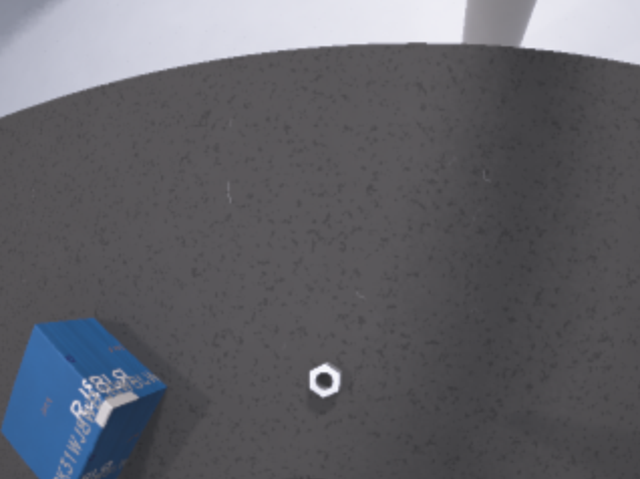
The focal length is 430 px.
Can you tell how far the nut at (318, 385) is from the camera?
18.0 centimeters.
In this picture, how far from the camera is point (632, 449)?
14.6 centimeters.
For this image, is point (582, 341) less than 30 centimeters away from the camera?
Yes.
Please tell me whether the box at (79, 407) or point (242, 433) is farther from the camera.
Point (242, 433).
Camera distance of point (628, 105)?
16.3 centimeters.
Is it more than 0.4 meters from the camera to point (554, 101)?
No.
